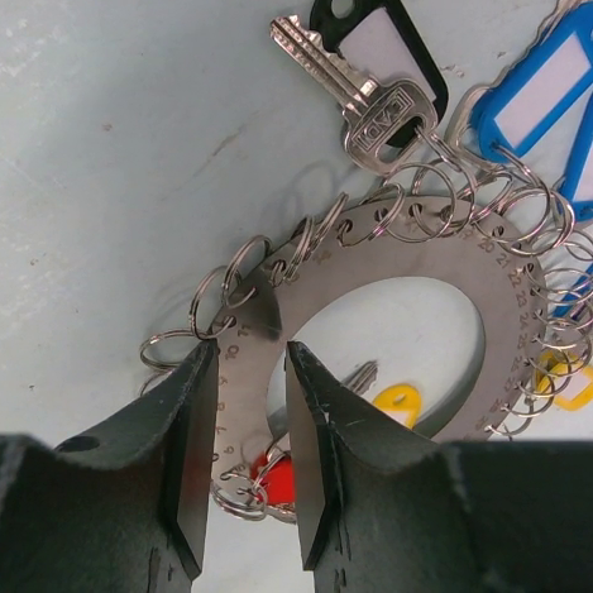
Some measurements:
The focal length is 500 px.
Prompt: Compared with the silver key at column 377, row 111, does the yellow tag at column 398, row 402 need the focus ring turned more toward infinity?
(A) no (B) yes
Response: B

Prompt: If the robot turned its wrist camera as little as possible so that the yellow tag at column 398, row 402 just slipped out of view, would it turn left or right?
(A) right (B) left
Response: B

Prompt: If this photo were flipped vertically, would the yellow tag at column 398, row 402 appear on the right or left side of the gripper?
(A) left (B) right
Response: B

